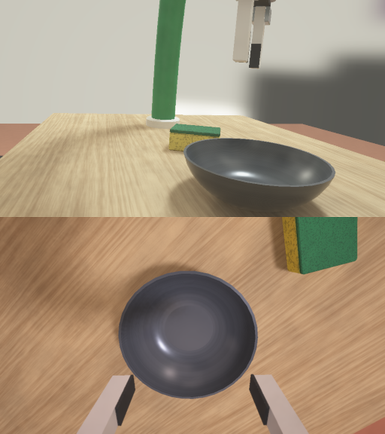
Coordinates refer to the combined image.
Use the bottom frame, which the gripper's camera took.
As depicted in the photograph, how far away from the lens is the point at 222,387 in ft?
0.877

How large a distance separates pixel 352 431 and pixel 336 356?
160 mm

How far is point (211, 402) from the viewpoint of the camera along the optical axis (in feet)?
1.094

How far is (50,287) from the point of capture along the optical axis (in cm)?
27.2

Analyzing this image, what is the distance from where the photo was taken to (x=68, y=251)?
25.6 centimetres

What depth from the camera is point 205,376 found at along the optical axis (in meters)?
0.287

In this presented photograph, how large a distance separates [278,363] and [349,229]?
0.187 meters

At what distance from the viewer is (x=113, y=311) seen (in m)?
0.282

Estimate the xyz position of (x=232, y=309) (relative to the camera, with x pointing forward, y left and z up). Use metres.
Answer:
(0.257, -0.051, 0.020)

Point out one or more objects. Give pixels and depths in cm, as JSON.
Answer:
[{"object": "sponge", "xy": [319, 242], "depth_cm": 21.3}, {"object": "bowl", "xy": [188, 334], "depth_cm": 28.8}]

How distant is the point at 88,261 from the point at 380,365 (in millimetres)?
444

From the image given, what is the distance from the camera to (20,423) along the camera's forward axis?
35.4 centimetres

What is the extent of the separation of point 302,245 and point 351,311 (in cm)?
13.7

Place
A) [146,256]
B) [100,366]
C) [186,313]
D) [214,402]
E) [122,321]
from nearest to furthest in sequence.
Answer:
[122,321], [146,256], [186,313], [100,366], [214,402]

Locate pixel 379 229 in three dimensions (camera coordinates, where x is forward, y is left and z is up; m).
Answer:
(0.243, -0.225, 0.115)

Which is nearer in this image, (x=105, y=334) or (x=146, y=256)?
(x=146, y=256)

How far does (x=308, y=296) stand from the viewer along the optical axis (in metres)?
0.271

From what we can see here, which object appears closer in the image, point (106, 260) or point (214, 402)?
point (106, 260)
